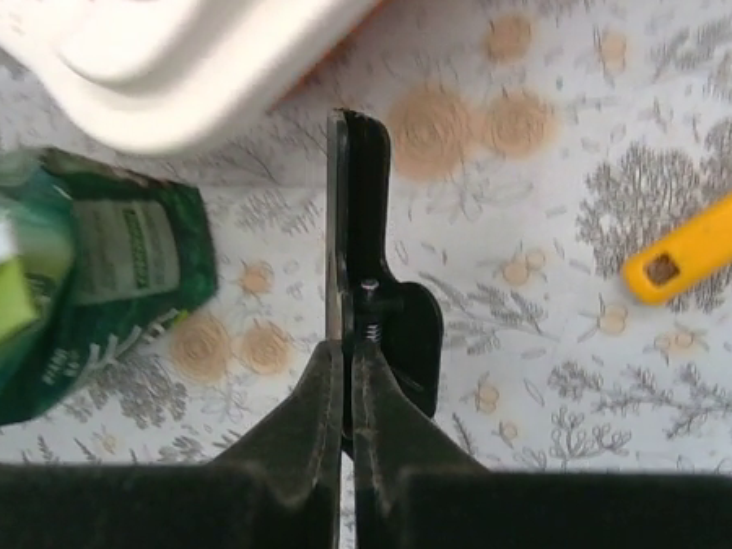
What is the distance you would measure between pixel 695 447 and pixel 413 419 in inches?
9.32

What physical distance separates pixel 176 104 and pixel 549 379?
0.660 ft

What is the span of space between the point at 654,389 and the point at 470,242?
10.4cm

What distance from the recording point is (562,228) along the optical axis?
0.29 metres

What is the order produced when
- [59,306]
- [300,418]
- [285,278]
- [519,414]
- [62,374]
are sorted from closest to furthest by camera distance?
[300,418] < [59,306] < [62,374] < [519,414] < [285,278]

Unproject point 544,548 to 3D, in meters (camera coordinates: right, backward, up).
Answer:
(0.009, -0.032, -0.014)

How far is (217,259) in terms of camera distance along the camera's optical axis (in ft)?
1.15

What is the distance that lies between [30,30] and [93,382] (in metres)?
0.22

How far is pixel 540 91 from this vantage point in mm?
287

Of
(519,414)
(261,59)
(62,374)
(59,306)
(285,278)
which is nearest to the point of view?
(261,59)

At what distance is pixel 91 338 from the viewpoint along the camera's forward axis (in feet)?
0.93

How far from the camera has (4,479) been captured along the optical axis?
0.03m

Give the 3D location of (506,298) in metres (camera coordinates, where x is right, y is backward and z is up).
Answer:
(0.066, -0.301, -0.011)

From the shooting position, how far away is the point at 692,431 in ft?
0.92

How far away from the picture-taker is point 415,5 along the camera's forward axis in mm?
301

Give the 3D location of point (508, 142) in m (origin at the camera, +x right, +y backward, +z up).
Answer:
(0.065, -0.294, 0.061)

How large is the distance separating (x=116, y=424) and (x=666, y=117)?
0.34m

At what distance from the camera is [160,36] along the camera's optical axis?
0.20m

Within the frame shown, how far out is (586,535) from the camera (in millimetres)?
33

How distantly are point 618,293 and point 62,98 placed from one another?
9.57 inches

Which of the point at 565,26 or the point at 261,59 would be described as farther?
the point at 565,26

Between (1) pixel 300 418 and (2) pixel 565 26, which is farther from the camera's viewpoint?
(2) pixel 565 26

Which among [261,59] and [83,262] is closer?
[261,59]
